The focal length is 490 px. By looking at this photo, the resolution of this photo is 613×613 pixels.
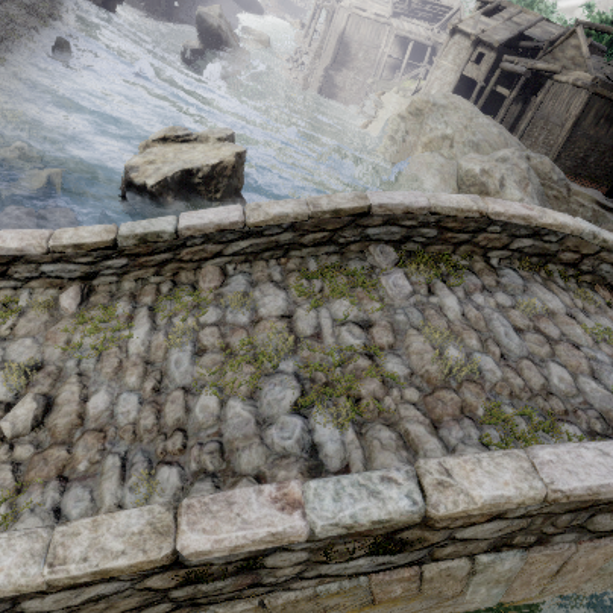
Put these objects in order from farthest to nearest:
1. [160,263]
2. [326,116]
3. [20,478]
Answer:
[326,116] → [160,263] → [20,478]

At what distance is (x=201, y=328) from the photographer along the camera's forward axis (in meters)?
5.09

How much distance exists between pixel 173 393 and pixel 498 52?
46.9 metres

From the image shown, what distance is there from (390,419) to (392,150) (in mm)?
30739

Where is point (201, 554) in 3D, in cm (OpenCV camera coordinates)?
(-59, 140, 263)

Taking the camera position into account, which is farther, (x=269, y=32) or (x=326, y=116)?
(x=269, y=32)

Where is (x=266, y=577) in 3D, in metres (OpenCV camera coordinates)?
(-0.26, 1.76, 3.01)

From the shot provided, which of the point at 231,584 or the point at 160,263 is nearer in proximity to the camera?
the point at 231,584

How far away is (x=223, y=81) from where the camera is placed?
103ft

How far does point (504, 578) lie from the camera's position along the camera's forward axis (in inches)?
134

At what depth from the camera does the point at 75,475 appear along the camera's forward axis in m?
3.81

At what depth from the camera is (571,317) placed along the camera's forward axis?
5.66 metres

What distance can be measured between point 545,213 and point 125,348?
5225mm

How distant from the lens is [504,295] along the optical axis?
225 inches

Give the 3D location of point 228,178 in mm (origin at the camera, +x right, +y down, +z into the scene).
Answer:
(-2008, -3262, 12981)

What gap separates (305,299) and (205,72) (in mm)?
30357

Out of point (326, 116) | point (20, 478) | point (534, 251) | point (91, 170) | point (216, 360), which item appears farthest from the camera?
point (326, 116)

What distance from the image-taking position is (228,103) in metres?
28.5

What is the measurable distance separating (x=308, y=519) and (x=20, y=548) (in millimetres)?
1657

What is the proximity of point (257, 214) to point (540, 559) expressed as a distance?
426 cm

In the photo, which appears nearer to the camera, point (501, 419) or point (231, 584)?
point (231, 584)

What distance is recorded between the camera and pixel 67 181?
13.3 meters

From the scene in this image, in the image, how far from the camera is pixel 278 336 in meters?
4.68
